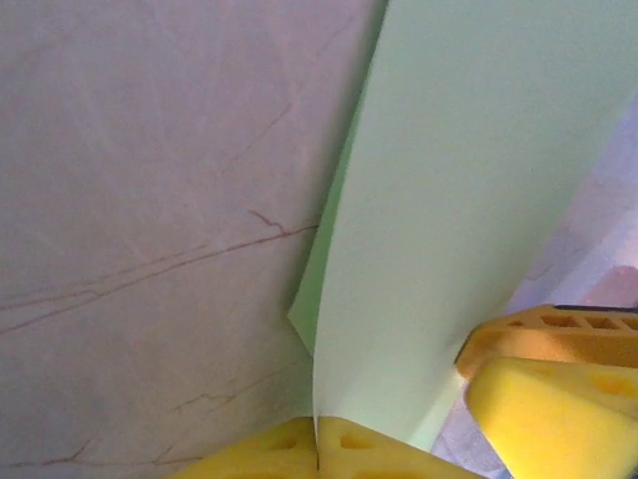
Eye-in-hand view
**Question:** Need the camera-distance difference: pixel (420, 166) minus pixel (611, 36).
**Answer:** -27mm

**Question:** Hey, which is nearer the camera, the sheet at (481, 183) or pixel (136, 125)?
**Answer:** pixel (136, 125)

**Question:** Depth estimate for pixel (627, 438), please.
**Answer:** 94mm

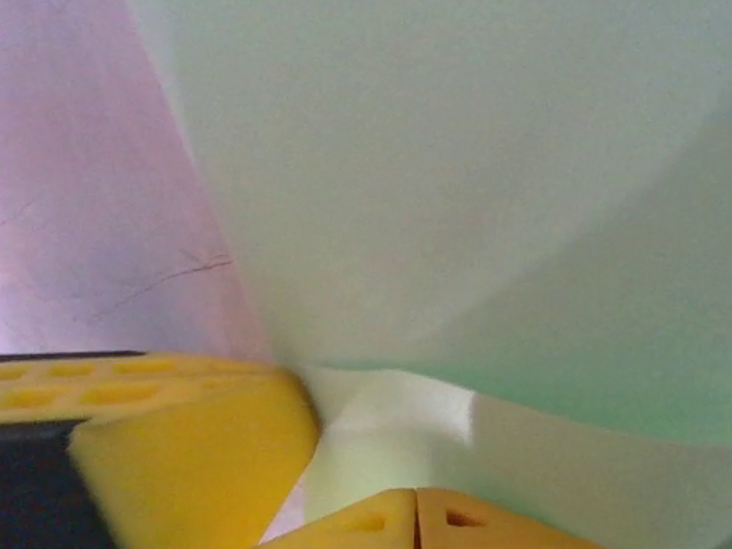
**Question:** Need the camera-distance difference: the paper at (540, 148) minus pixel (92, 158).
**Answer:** -68mm

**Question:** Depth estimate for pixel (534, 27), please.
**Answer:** 62mm

